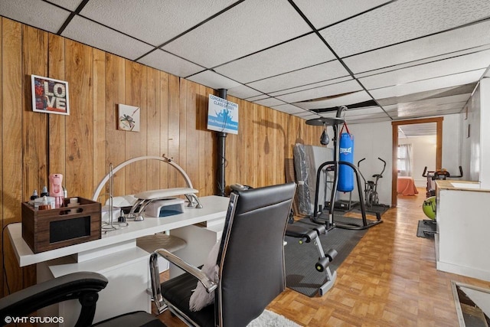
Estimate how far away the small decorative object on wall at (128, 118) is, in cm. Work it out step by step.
Endpoints: (128, 105), (128, 131)
Physical size ~ 26.5 cm
Size in the image = 131 - 105 = 26 px
Focal length ~ 230 px
Distance = focal length * physical size / size in the image = 230 * 26.5 / 26 = 234.4 cm
